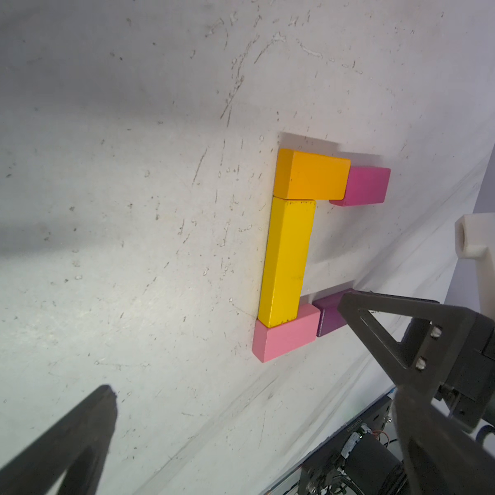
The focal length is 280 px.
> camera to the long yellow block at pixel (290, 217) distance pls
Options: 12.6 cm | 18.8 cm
18.8 cm
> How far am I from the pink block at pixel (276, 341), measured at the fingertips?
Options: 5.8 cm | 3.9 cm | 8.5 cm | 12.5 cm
12.5 cm
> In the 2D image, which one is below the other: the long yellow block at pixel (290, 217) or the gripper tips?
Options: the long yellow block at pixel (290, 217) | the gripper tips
the gripper tips
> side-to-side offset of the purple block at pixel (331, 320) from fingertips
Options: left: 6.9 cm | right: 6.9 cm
right: 6.9 cm
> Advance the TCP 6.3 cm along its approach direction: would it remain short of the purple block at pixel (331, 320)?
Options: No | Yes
Yes
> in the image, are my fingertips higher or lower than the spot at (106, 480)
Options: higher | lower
higher
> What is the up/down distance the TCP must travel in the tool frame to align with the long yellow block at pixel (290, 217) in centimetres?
up: 1.8 cm
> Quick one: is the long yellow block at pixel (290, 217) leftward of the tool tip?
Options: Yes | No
No
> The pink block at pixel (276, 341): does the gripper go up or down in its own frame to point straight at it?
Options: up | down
down
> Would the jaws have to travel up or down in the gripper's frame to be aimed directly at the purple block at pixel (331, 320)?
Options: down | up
down
